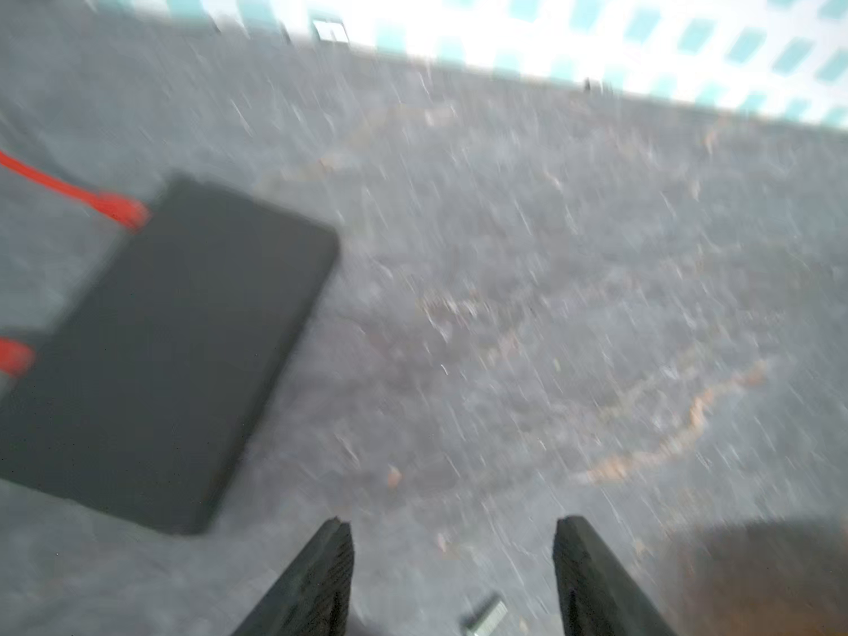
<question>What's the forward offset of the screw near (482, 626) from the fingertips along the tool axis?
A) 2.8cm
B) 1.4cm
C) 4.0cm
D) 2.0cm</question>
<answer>C) 4.0cm</answer>
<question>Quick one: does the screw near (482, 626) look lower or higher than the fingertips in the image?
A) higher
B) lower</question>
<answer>B) lower</answer>
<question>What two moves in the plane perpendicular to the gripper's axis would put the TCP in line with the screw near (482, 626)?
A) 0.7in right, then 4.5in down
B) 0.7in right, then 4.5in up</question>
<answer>A) 0.7in right, then 4.5in down</answer>
